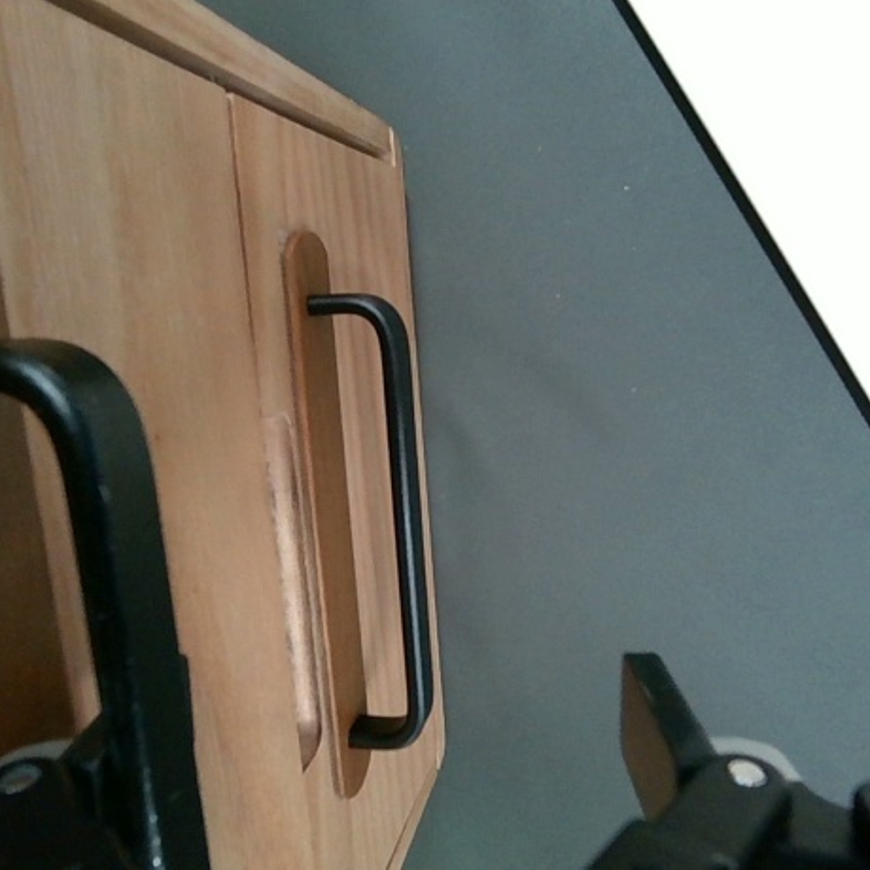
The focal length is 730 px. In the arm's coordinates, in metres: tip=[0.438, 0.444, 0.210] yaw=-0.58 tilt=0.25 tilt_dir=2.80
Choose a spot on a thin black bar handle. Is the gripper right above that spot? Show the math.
Thin black bar handle: pixel (375, 732)
Spot straight below the gripper: (538, 437)
Offset right in the picture: about -0.043 m
Offset up in the picture: about -0.087 m
Picture right, in the arm's axes = (cos(yaw), sin(yaw)) = (cos(-0.58), sin(-0.58)) = (0.836, -0.548)
Picture up, in the arm's axes = (-sin(yaw), cos(yaw)) = (0.548, 0.836)
Move = offset right * picture right + offset up * picture up = -0.043 * (0.836, -0.548) + (-0.087) * (0.548, 0.836) = (-0.084, -0.049) m
Target = tip + move = (0.438, 0.444) + (-0.084, -0.049) = (0.354, 0.395) m
Length of the move = sqrt((-0.084)^2 + (-0.049)^2) = 0.097 m
Lined up (within 0.02 m)? 0.097 >= 0.02, so no
